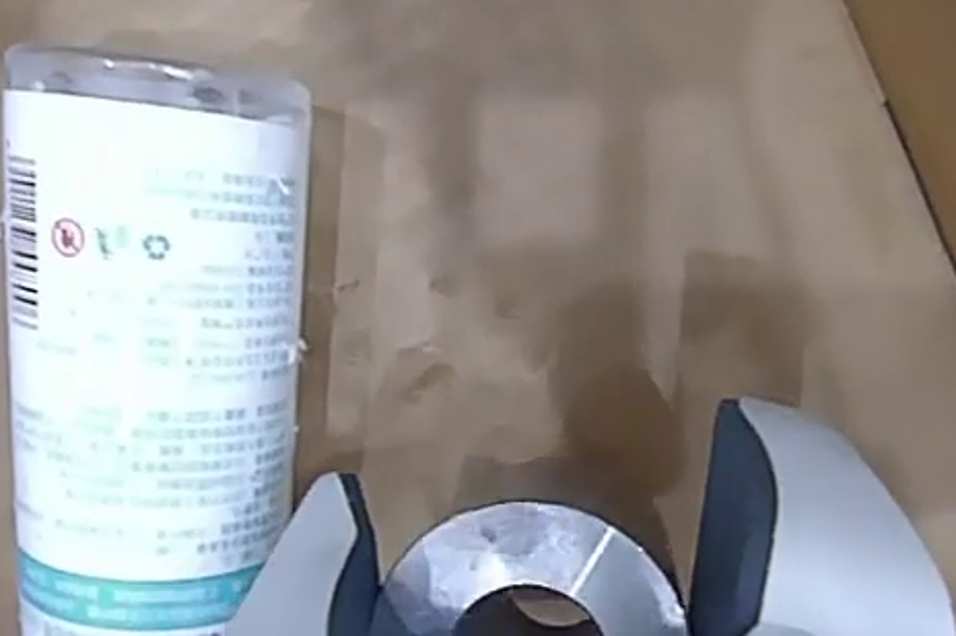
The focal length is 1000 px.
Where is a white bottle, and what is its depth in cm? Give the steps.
Pixel: (159, 186)
Edge pixels: (12, 451), (292, 465)
Span in pixels = √((292 − 12)² + (465 − 451)²) = 280 px
True span ≈ 3.7 cm
Distance from the camera = focal length × true span / span in pixels = 1000 × 3.7 / 280 = 13.2 cm
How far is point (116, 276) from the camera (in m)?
0.126
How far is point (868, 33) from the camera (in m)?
0.145
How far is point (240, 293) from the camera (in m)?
0.134
